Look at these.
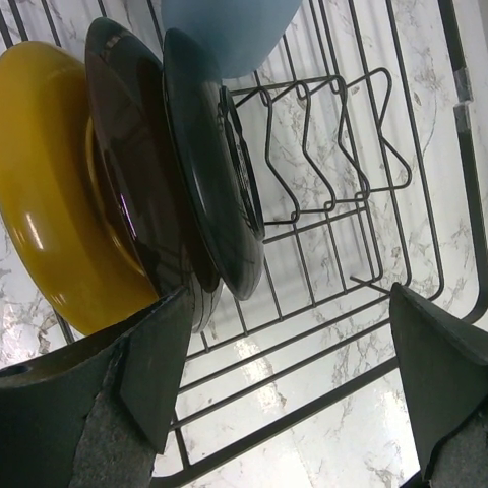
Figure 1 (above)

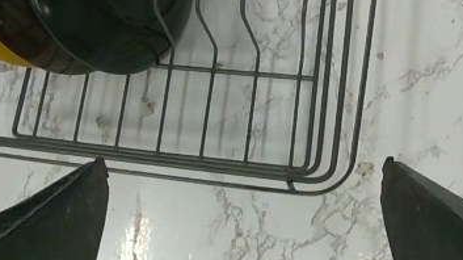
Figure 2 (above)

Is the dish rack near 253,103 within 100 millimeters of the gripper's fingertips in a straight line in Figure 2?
No
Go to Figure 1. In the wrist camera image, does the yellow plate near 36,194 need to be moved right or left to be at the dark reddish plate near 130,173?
right
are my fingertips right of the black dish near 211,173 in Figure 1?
Yes
